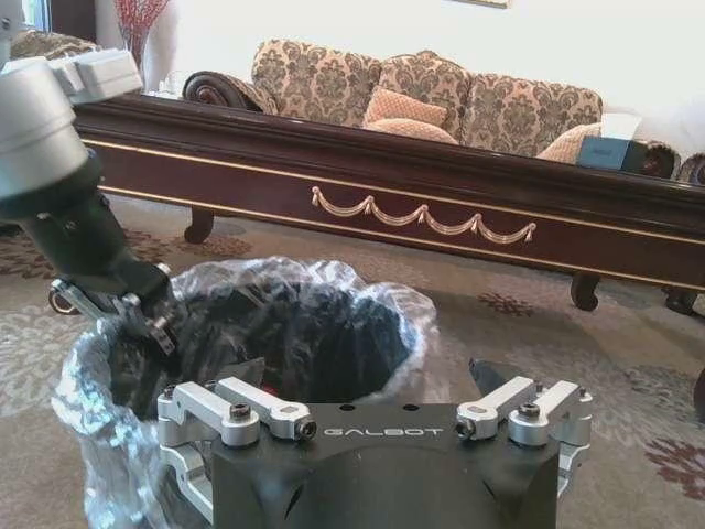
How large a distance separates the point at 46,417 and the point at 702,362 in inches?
67.43

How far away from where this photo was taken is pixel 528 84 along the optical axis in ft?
8.13

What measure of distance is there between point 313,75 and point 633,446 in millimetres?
2373

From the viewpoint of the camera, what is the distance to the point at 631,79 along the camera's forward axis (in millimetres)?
2667

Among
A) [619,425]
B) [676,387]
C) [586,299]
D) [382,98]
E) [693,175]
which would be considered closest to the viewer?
[619,425]

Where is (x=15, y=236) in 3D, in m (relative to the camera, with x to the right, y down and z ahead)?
(-1.110, -0.106, 1.437)

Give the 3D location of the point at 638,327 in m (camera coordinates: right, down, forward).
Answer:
(1.053, 0.216, 1.543)

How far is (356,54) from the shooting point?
2554 millimetres

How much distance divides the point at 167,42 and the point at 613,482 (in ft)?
10.70

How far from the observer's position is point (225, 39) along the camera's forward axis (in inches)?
110.75

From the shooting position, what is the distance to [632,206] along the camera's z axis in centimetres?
83.5

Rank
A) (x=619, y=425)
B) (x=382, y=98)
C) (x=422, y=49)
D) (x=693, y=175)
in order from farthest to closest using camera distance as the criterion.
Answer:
1. (x=422, y=49)
2. (x=382, y=98)
3. (x=693, y=175)
4. (x=619, y=425)

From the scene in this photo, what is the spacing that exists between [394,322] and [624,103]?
3.12 metres

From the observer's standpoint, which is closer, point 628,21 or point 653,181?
point 653,181

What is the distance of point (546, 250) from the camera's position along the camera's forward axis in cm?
88.4

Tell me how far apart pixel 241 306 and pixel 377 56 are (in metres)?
2.78

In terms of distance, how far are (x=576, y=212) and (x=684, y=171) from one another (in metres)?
1.48

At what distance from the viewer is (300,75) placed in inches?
99.90

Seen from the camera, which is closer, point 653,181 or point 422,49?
point 653,181

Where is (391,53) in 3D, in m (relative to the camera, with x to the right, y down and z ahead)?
(0.288, -1.379, 2.758)

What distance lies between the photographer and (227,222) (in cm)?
206.4

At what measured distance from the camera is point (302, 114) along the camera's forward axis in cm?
253.8
